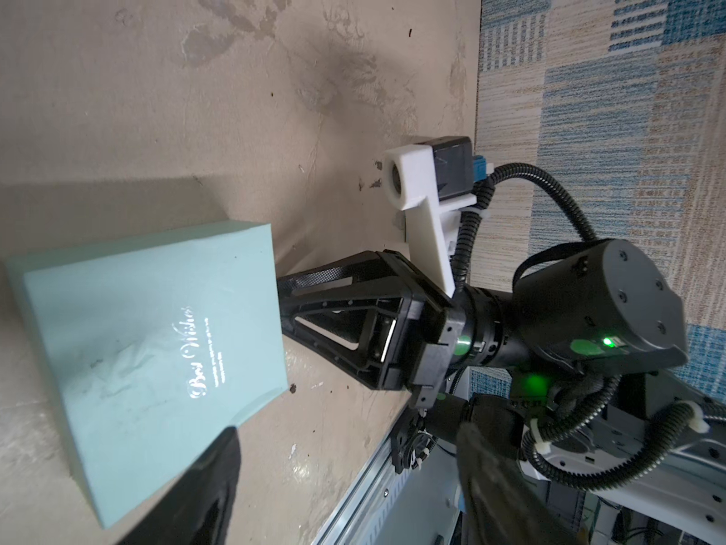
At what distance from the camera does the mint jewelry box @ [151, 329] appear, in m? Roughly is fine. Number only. 0.11
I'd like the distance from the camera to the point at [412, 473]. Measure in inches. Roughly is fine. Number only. 19
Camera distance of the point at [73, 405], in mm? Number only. 92
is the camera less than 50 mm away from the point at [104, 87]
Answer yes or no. no
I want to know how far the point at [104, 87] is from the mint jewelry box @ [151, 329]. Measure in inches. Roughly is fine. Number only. 4
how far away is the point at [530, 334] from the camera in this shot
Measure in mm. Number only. 194
